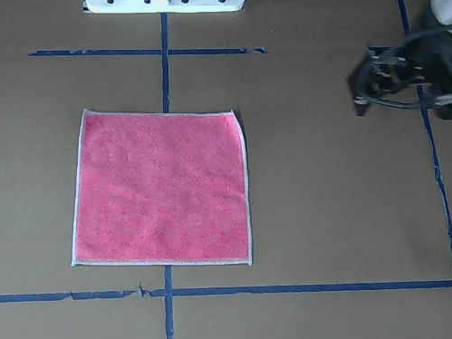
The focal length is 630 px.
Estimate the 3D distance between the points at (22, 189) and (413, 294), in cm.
56.2
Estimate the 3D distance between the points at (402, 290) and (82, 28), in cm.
63.9
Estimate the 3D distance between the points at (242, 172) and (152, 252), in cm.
17.8
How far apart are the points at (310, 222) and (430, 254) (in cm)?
17.4
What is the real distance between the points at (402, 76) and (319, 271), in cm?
29.5
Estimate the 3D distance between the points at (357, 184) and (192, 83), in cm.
29.7
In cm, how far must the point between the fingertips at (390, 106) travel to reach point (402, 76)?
9.2
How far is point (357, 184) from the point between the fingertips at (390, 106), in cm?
17.5
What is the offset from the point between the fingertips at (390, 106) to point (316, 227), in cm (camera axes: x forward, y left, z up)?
11.9, 7.1, -14.9
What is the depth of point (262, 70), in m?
0.99
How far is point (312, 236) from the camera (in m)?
0.88
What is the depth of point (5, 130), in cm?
92.4
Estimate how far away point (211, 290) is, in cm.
83.6
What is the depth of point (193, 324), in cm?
81.7
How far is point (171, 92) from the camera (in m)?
0.96
